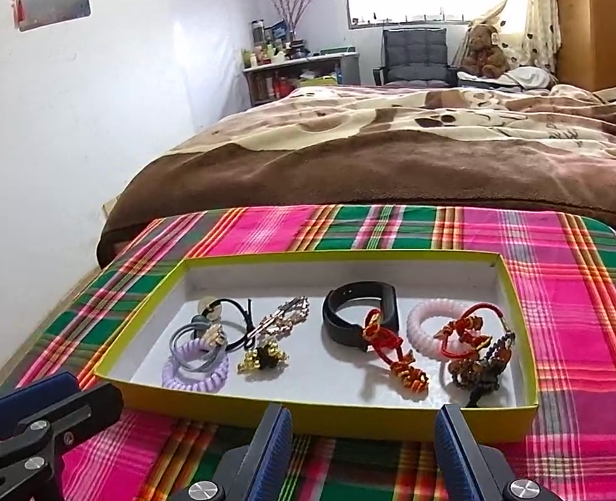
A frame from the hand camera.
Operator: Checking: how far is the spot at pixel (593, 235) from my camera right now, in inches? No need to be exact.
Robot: Approx. 13 inches
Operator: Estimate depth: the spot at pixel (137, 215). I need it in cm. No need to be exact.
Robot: Approx. 89 centimeters
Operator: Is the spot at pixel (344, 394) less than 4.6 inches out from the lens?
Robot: No
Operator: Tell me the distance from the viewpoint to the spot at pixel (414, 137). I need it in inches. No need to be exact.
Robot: Approx. 35 inches
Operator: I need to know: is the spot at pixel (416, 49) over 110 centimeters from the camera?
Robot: Yes
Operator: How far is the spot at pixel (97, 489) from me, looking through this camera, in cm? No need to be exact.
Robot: Approx. 19 centimeters
